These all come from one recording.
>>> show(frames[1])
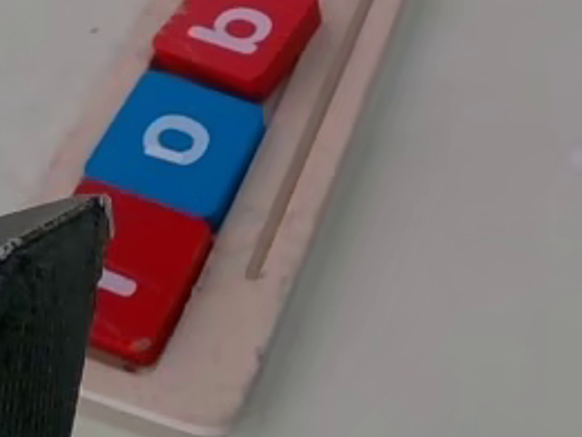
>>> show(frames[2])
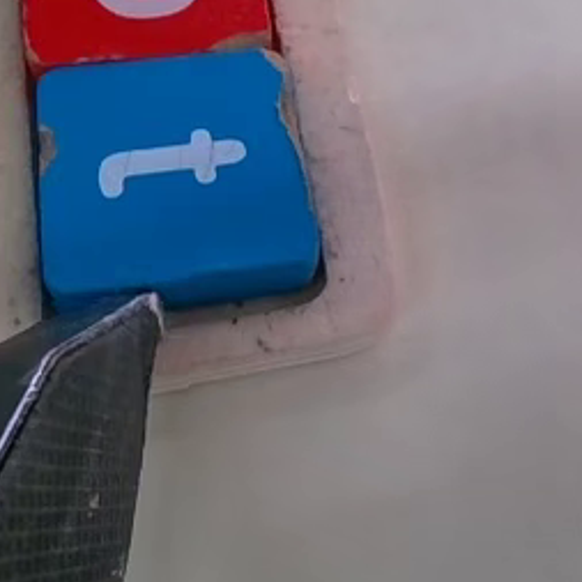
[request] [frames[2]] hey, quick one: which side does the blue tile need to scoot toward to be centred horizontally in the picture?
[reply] Right
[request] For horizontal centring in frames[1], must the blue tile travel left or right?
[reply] Right
